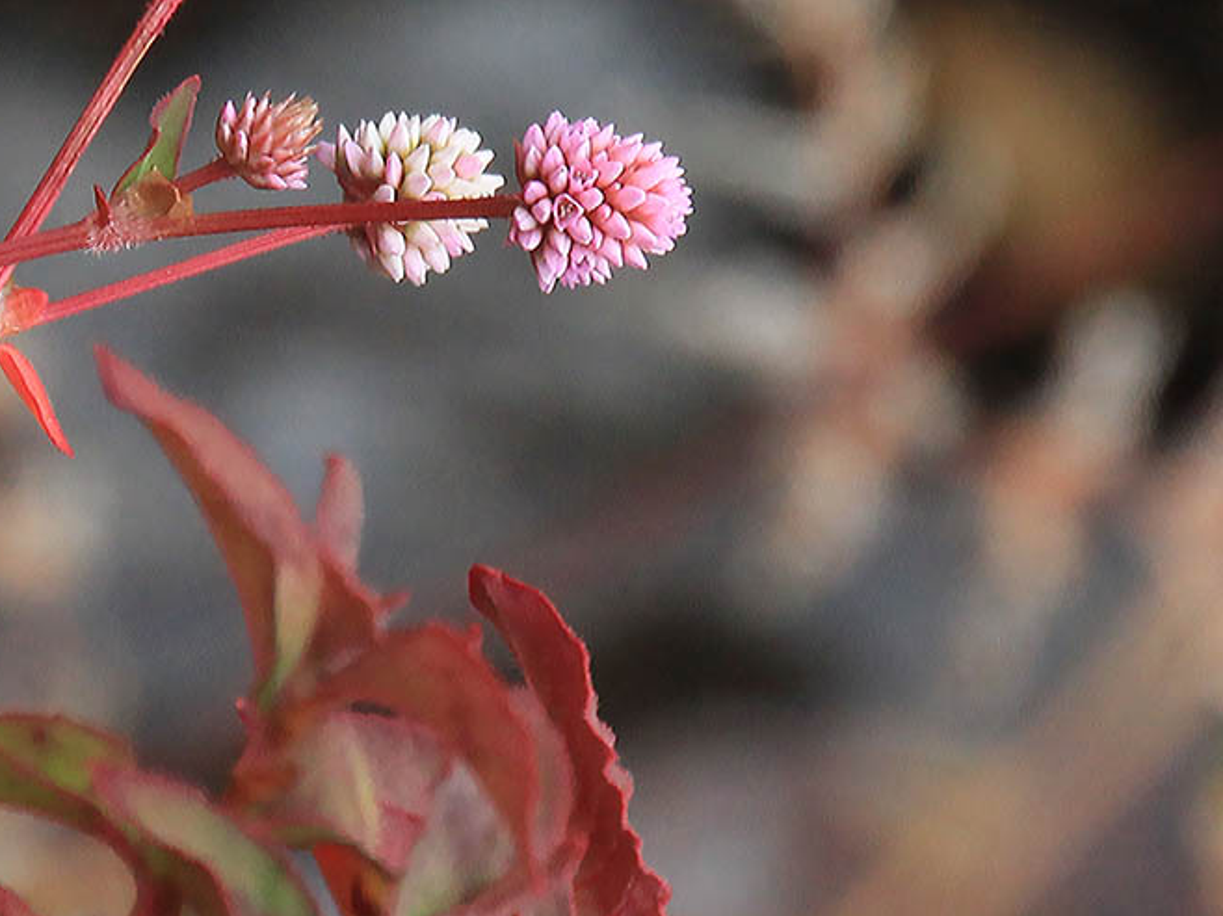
Question: The surface at (324, 788) closer than 300 mm to the lens?
(A) No
(B) Yes
Answer: (B)

Question: The green and red leaf at (257, 536) closer than 71 mm to the lens?
(A) No
(B) Yes
Answer: (A)

Question: The red leaf at (595, 768) closer than 63 mm to the lens?
(A) No
(B) Yes
Answer: (A)

Question: The surface at (348, 745) closer than 60 mm to the lens?
(A) No
(B) Yes
Answer: (A)

Question: The surface at (486, 827) closer than 300 mm to the lens?
(A) No
(B) Yes
Answer: (B)

Question: The surface at (545, 188) closer than 190 mm to the lens?
(A) No
(B) Yes
Answer: (B)

Question: I want to know how far the surface at (324, 788) is from the red leaf at (595, 768).
Answer: 12 mm

Question: What is the true 3D distance from the green and red leaf at (257, 536) to the surface at (348, 745)?
(A) 10 mm
(B) 21 mm
Answer: (A)

